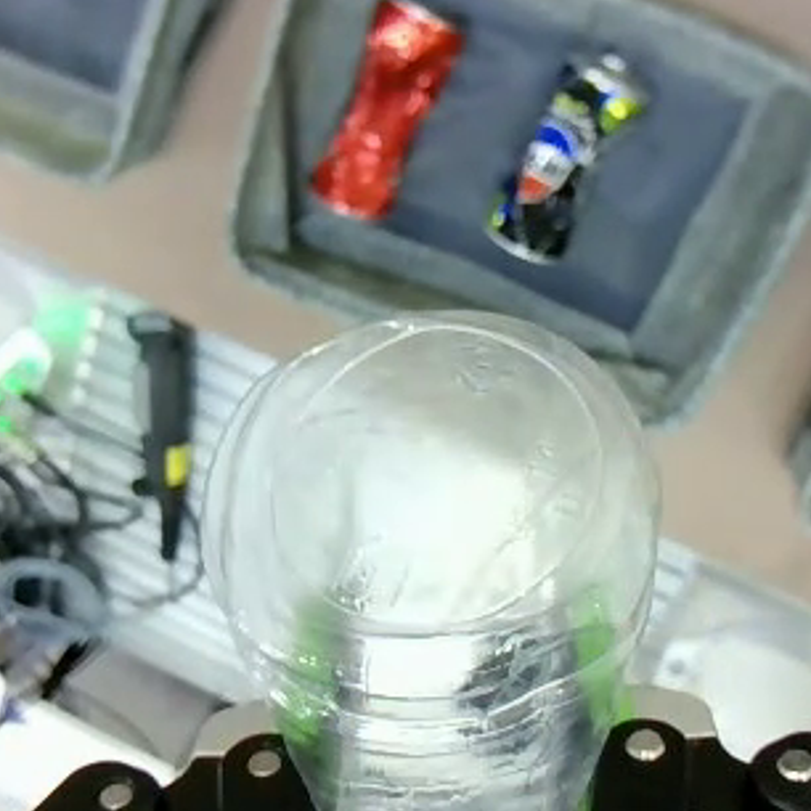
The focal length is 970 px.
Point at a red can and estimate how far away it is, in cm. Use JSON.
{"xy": [412, 54], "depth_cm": 49.2}
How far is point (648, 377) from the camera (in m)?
0.57
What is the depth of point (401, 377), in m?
0.11
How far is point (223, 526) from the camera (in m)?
0.11
